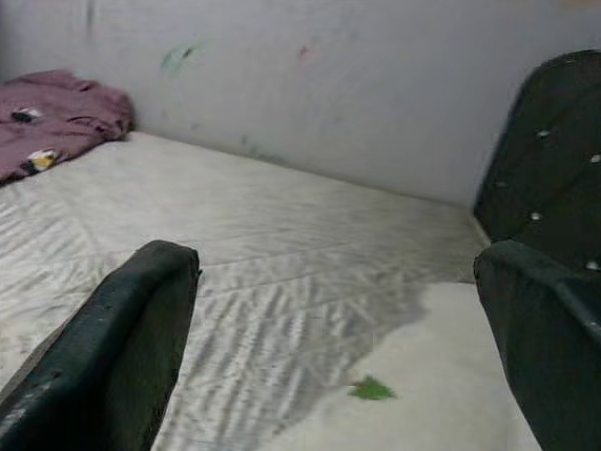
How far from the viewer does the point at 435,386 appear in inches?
18.08

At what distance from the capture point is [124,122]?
1417mm

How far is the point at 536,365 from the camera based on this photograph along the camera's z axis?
0.259 feet

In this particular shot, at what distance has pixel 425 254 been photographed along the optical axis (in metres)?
1.080

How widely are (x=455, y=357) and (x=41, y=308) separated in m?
0.599

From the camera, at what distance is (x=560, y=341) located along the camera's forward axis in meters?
0.071

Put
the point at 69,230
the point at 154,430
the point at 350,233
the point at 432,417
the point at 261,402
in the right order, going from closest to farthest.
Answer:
1. the point at 154,430
2. the point at 432,417
3. the point at 261,402
4. the point at 69,230
5. the point at 350,233

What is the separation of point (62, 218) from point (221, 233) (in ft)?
1.069

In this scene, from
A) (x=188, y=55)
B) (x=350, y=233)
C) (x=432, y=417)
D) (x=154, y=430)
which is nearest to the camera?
(x=154, y=430)

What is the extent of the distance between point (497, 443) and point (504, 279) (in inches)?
15.17

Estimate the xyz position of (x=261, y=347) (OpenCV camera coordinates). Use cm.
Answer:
(-6.2, 19.2, 67.8)

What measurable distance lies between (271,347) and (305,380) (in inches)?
3.08

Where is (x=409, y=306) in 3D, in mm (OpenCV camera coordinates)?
(220, 164, 865)

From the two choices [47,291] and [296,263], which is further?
[296,263]

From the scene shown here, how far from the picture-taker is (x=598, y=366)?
6.3 centimetres

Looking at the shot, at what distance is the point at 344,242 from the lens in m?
1.054

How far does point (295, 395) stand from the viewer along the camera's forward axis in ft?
1.990

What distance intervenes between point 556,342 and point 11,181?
1.169 metres

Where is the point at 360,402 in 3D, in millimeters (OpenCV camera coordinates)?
(63, 184, 446)

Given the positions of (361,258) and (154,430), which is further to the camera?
(361,258)

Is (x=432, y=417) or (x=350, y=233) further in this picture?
(x=350, y=233)

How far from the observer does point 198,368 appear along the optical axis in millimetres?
611
